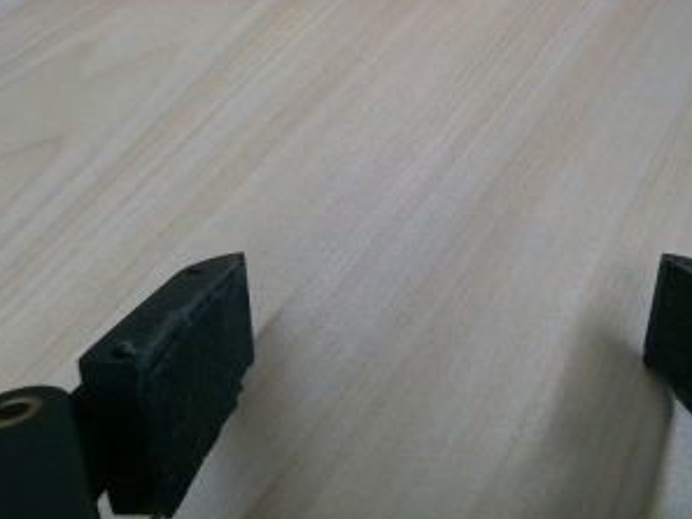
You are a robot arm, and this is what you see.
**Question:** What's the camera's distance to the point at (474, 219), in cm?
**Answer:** approx. 11.7 centimeters

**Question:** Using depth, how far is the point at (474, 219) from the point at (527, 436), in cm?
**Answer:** approx. 4.9 centimeters

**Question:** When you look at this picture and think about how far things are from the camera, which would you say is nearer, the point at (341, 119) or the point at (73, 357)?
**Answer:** the point at (73, 357)

